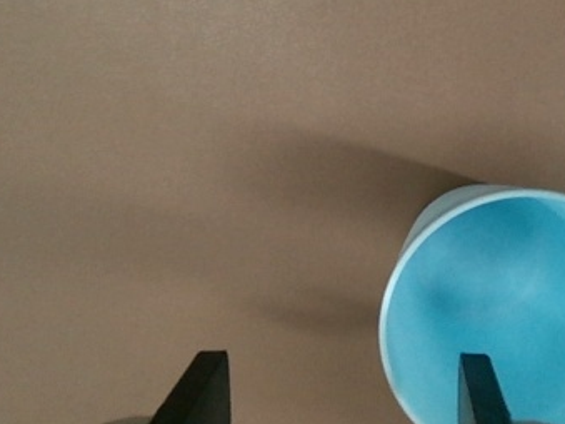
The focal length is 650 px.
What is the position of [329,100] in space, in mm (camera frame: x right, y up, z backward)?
(18, 42, -243)

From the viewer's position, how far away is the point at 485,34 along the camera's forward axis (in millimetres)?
231

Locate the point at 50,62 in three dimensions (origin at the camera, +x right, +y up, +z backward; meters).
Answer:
(-0.086, 0.057, -0.255)

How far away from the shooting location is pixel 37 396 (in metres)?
0.279

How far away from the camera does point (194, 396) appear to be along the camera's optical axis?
0.142 m

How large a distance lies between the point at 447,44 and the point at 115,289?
0.159m

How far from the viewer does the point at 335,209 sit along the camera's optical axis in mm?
250

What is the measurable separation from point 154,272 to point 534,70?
16.6 centimetres

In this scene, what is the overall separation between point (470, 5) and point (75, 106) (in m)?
0.154

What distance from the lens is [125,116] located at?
0.836 feet

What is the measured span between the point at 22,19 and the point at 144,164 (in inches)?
2.77

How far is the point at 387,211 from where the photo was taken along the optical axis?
0.247 meters

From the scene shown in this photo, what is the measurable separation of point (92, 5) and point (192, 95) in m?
0.050

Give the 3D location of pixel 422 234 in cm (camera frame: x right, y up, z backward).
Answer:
(3.9, -0.6, -17.6)

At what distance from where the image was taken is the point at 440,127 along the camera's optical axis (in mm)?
239

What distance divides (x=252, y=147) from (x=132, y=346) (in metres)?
0.092

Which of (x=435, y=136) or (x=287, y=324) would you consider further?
(x=287, y=324)

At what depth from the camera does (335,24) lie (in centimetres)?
23.8

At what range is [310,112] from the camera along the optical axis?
0.803 feet

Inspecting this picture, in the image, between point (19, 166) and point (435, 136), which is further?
point (19, 166)
